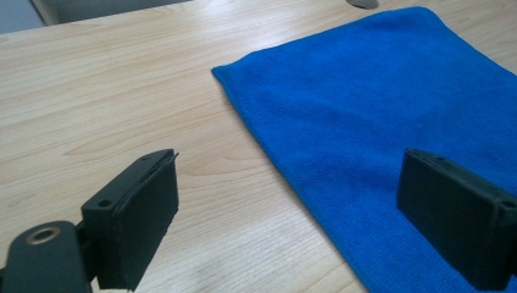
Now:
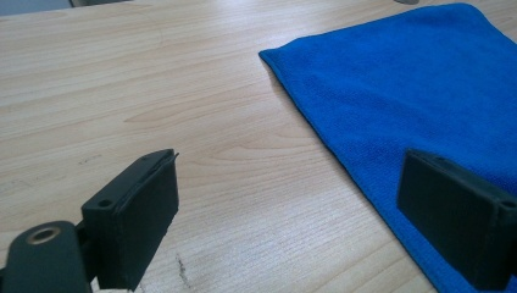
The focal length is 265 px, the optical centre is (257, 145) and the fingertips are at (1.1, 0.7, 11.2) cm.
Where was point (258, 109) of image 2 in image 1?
[207, 131]
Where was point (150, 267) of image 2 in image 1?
out of view
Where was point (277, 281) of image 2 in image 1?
out of view
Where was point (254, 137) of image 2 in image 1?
[201, 162]
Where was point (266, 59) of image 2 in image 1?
[218, 76]
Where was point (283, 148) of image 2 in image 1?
[231, 172]
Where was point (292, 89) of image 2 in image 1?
[242, 108]
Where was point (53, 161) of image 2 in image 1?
out of view
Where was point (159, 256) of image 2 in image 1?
out of view
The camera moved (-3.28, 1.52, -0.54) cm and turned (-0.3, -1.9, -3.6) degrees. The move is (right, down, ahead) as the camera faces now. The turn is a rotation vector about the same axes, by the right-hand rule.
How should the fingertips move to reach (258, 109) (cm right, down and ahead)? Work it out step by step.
Match in image 1: (207, 131)
Lens distortion: small
Without the rotation = (207, 131) rotated by (0.3, 1.9, 3.6) degrees = (217, 127)
Disparity in x = 217 - 258 = -41 px
Pixels from centre = 217 - 257 = -40 px
Depth = (focal length * move right - pixels from centre * move ahead) / disparity = (265 * (-3.28) - (-40) * (-0.54)) / (-41) = (-869.2 - 21.6) / (-41) = -890.8 / (-41) = 21.7 cm
Right of the camera = (x - centre x) * depth / focal length = (258 - 257) * 21.7 / 265 = 0.1 cm
Down from the camera = (y - centre y) * depth / focal length = (109 - 145) * 21.7 / 265 = -2.9 cm
Offset = (right, down, depth) - fingertips = (0.1, -2.9, 21.7) - (1.1, 0.7, 11.2) = (-1.0, -3.6, 10.5) cm
Between the fingers? no
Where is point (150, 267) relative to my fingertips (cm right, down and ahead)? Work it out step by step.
Match in image 1: out of view, so can't triangulate
Depth by eye ≈ 14.2 cm
Right of the camera = (x - centre x) * depth / focal length = (150 - 257) * 14.2 / 265 = -5.7 cm
Down from the camera = (y - centre y) * depth / focal length = (267 - 145) * 14.2 / 265 = 6.5 cm
Offset = (right, down, depth) - fingertips = (-5.7, 6.5, 14.2) - (1.1, 0.7, 11.2) = (-6.8, 5.8, 3.0) cm
Between the fingers? no
